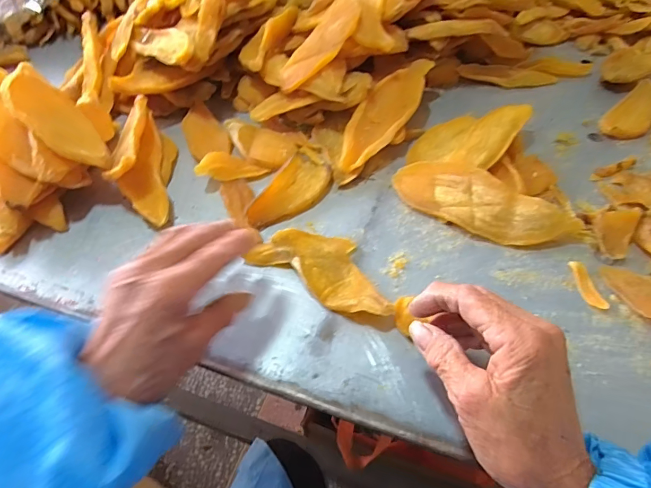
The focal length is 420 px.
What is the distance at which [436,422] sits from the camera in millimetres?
277

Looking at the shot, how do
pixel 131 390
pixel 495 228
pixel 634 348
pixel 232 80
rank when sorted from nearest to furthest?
pixel 131 390 → pixel 634 348 → pixel 495 228 → pixel 232 80

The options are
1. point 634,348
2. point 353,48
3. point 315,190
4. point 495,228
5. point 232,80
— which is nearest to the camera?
point 634,348

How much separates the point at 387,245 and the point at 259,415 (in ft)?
2.566

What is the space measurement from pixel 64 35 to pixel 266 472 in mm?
681

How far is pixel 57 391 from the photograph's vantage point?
0.209m

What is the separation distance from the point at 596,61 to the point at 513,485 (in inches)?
21.76

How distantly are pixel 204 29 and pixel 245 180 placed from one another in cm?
17.2

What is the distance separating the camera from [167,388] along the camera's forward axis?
9.96 inches

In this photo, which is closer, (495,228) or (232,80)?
(495,228)

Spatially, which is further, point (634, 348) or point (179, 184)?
point (179, 184)

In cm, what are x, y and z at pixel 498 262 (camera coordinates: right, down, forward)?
(14.6, 1.6, 35.7)

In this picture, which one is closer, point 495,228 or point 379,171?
point 495,228

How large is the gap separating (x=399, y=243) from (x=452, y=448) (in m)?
0.167

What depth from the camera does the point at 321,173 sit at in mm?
417

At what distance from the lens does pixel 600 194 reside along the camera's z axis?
0.402m

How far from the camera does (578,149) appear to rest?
44.5 cm

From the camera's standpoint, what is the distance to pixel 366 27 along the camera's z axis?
1.457 ft

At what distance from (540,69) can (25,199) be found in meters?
0.589

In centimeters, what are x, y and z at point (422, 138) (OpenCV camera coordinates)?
(10.1, -11.0, 44.4)

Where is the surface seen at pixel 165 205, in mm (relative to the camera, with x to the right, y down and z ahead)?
(-148, -36, 391)

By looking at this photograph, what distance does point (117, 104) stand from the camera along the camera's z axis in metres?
0.500

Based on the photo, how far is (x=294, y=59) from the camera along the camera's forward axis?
0.441 m
